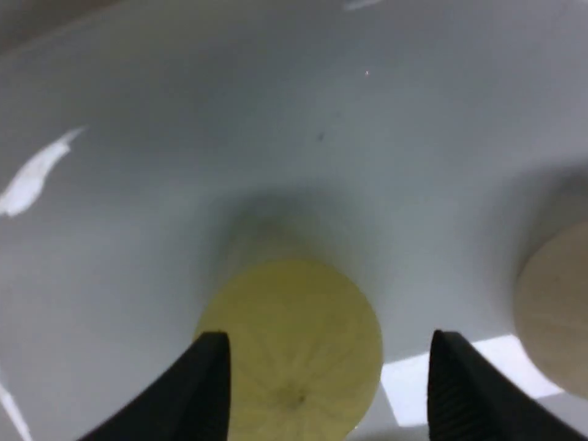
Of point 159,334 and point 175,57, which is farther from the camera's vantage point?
point 159,334

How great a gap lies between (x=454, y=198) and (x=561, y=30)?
52 mm

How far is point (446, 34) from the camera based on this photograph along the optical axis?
14.6 centimetres

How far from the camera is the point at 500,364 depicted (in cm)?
17.5

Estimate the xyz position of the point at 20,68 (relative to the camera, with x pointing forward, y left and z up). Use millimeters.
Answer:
(141, 68, 38)

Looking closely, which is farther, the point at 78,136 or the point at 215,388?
the point at 78,136

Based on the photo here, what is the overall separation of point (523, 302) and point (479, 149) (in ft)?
0.14

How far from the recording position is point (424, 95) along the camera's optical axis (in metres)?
0.15

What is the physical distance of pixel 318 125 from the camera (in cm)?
15.2

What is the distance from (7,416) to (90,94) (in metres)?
0.10

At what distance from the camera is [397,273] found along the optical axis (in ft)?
0.54

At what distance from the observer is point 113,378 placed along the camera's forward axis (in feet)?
0.56

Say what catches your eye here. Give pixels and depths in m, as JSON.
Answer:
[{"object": "plate", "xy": [306, 122], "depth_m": 0.152}, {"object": "yellow bun", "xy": [294, 305], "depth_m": 0.134}]

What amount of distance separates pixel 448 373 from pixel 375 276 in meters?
0.07

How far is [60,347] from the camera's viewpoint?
168mm

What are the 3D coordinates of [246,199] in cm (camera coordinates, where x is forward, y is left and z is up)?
(15.7, 1.3, 0.6)

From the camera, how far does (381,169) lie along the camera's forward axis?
157mm
